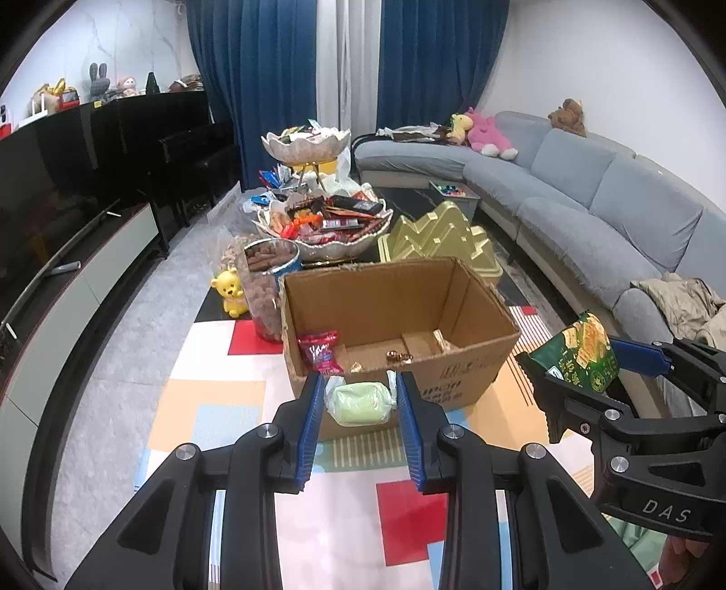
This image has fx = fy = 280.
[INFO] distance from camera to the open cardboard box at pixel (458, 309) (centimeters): 37.7
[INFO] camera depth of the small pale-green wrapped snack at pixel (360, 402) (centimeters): 11.4
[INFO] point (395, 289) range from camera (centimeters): 36.4
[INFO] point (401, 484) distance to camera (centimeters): 27.5
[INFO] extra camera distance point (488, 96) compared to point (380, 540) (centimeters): 177.1
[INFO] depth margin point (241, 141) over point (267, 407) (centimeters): 170.8
